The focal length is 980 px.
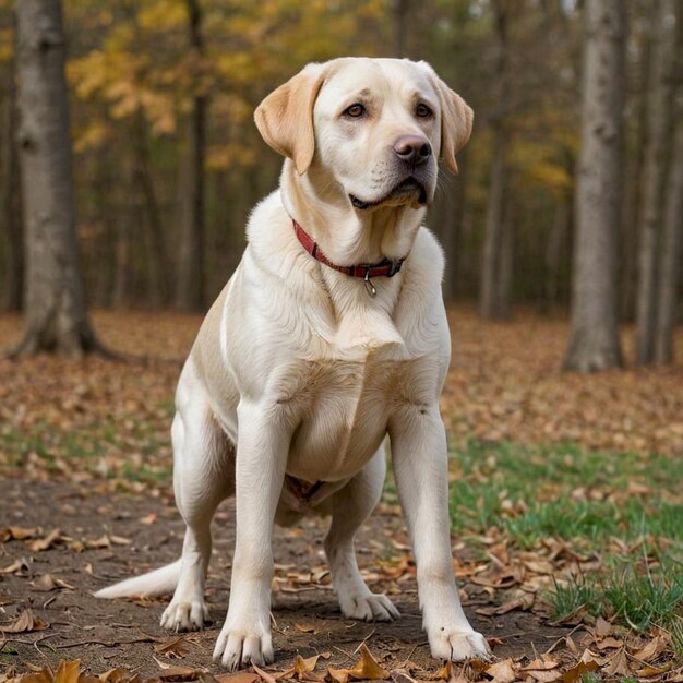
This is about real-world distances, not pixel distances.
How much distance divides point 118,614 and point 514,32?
2142 cm

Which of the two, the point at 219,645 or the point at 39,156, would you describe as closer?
the point at 219,645

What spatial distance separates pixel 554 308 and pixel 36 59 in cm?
2292

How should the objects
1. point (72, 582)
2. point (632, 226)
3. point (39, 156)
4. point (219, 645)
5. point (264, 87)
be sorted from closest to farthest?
point (219, 645), point (72, 582), point (39, 156), point (264, 87), point (632, 226)

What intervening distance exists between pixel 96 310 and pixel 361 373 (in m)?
21.3

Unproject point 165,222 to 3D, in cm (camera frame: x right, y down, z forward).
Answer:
(-649, -440, 3594)

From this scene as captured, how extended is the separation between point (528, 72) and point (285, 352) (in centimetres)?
1887

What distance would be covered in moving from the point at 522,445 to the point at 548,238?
3057 centimetres

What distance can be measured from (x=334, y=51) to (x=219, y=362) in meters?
17.8

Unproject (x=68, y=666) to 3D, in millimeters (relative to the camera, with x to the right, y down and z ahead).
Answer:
(-792, 940, 2824)

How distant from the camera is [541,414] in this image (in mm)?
9789

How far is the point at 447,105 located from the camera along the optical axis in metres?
3.54

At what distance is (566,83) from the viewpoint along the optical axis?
20500 millimetres

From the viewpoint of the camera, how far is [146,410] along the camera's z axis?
9.11m

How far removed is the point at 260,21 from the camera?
19609 mm

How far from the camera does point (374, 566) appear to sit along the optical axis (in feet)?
16.2

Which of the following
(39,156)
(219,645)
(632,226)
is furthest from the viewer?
(632,226)

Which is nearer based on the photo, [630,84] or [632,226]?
[630,84]

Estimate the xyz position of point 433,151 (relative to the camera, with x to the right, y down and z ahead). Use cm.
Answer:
(32, -65, 335)

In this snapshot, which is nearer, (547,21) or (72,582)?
(72,582)

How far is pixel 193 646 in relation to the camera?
3.45 metres

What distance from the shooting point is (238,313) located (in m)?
3.43

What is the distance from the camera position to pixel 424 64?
3584 millimetres
